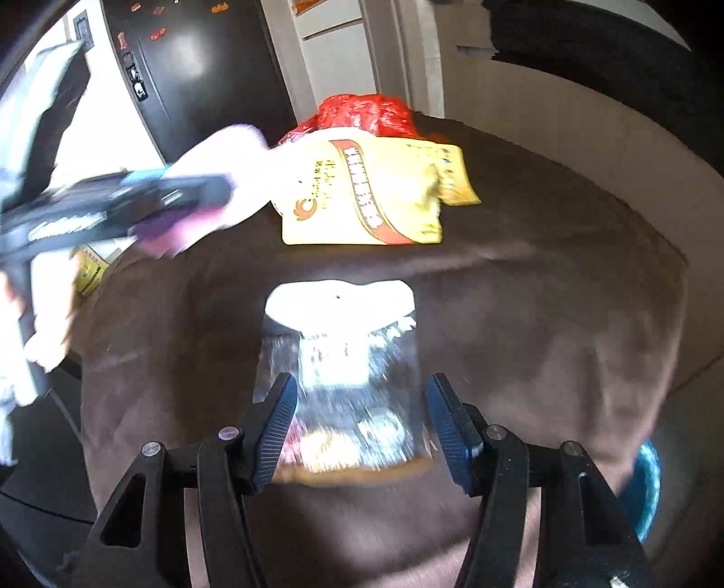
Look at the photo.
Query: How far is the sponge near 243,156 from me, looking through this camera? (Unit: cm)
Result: Approximately 13.4 cm.
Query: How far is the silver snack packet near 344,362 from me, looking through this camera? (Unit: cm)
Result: Approximately 15.3 cm.
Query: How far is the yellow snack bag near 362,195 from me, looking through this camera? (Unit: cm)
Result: Approximately 19.8 cm.
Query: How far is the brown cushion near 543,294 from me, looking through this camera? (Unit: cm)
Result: Approximately 15.4 cm.
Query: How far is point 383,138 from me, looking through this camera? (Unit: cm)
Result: Approximately 20.4 cm.
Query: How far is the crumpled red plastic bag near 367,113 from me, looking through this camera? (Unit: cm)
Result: Approximately 23.3 cm.
